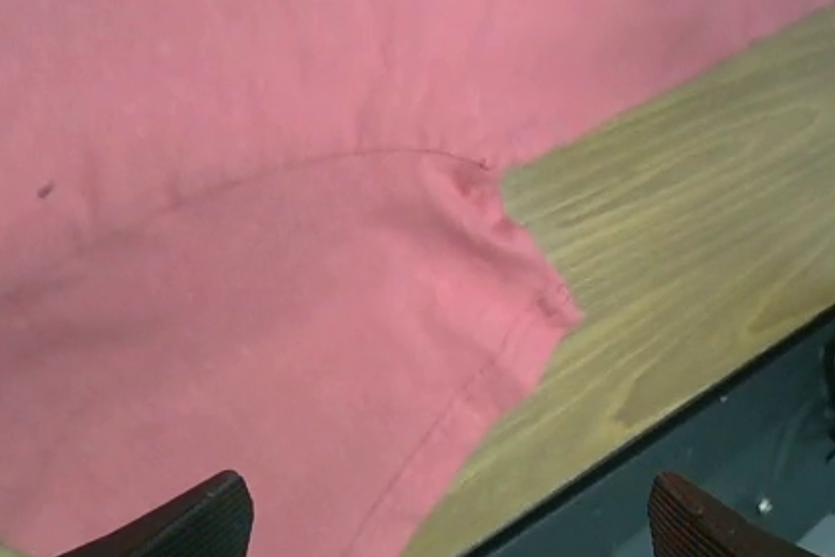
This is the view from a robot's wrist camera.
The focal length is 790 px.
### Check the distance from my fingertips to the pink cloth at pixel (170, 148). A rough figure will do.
Estimated at 0.15 m.

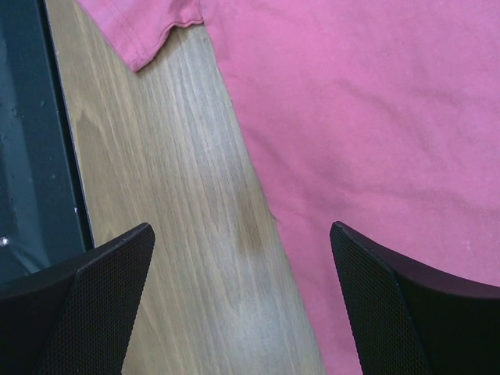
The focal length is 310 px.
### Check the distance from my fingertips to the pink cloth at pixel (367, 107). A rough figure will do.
Estimated at 0.14 m.

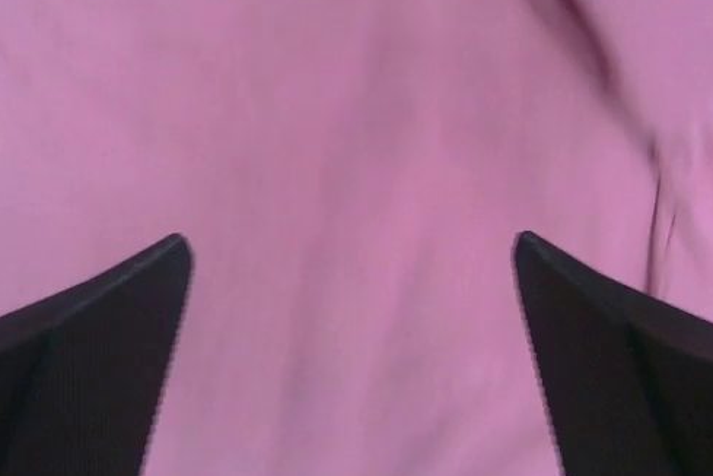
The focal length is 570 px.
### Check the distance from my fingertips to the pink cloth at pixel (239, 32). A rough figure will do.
Estimated at 0.12 m.

